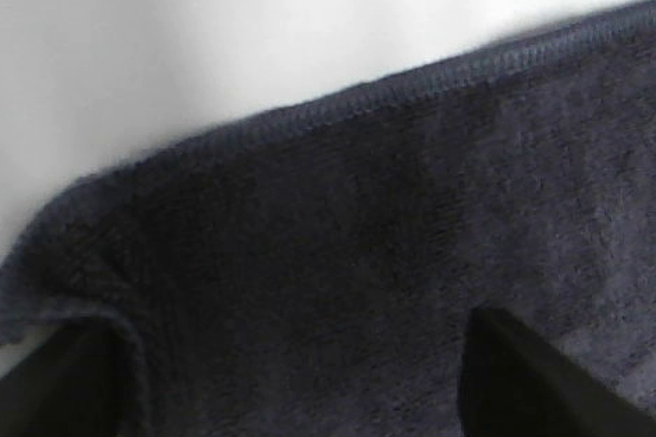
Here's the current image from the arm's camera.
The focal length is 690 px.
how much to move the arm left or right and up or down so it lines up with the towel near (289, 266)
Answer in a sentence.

The end effector points straight at the towel after shifting 0 mm right and 11 mm up.

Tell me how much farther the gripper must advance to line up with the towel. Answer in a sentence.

Looking down the gripper's axis, the fingertips are behind the towel by 14 mm.

